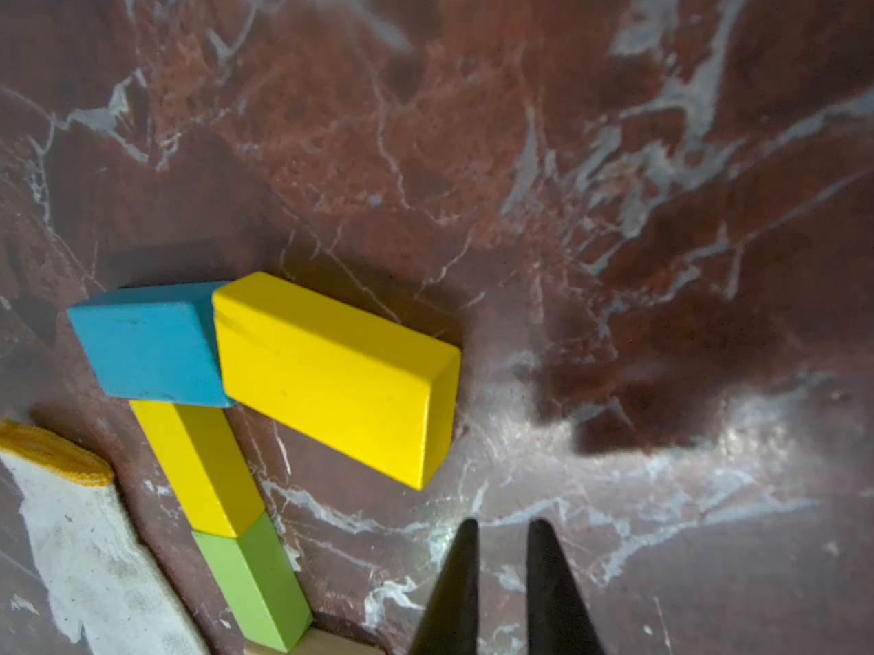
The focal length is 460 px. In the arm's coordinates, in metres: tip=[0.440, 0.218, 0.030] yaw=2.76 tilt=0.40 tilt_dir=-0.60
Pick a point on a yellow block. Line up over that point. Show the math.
Yellow block: pixel (345, 376)
Where the gripper would land: (536, 469)
Offset right in the picture ~ -0.040 m
Offset up in the picture ~ 0.025 m
Picture right, in the arm's axes = (cos(yaw), sin(yaw)) = (cos(2.76), sin(2.76)) = (-0.928, 0.372)
Picture up, in the arm's axes = (-sin(yaw), cos(yaw)) = (-0.372, -0.928)
Move = offset right * picture right + offset up * picture up = -0.040 * (-0.928, 0.372) + 0.025 * (-0.372, -0.928) = (0.028, -0.038) m
Target = tip + move = (0.440, 0.218) + (0.028, -0.038) = (0.468, 0.180) m
Distance to move = sqrt(0.028**2 + (-0.038)**2) = 0.047 m
Lined up before the move (within 0.02 m)? 0.047 >= 0.02, so no
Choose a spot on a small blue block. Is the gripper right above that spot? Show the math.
Small blue block: pixel (142, 329)
Where the gripper would land: (536, 469)
Offset right in the picture ~ -0.108 m
Offset up in the picture ~ 0.021 m
Picture right, in the arm's axes = (cos(yaw), sin(yaw)) = (cos(2.76), sin(2.76)) = (-0.928, 0.372)
Picture up, in the arm's axes = (-sin(yaw), cos(yaw)) = (-0.372, -0.928)
Move = offset right * picture right + offset up * picture up = -0.108 * (-0.928, 0.372) + 0.021 * (-0.372, -0.928) = (0.092, -0.060) m
Target = tip + move = (0.440, 0.218) + (0.092, -0.060) = (0.532, 0.158) m
Distance to move = sqrt(0.092**2 + (-0.060)**2) = 0.110 m
Lined up (within 0.02 m)? 0.110 >= 0.02, so no
